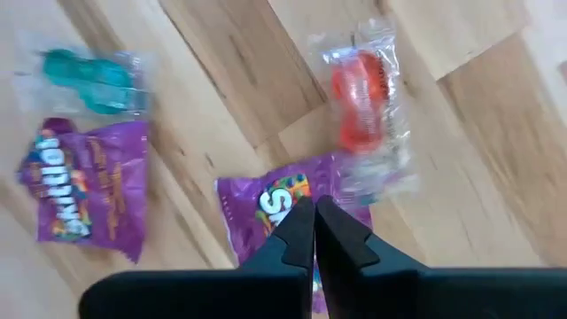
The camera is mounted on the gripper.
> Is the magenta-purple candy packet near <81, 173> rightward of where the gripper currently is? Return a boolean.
False
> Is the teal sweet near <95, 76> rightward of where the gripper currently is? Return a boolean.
False
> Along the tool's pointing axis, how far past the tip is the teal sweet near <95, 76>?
It's 5 cm.
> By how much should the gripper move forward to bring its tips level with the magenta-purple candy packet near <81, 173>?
4 cm ahead.
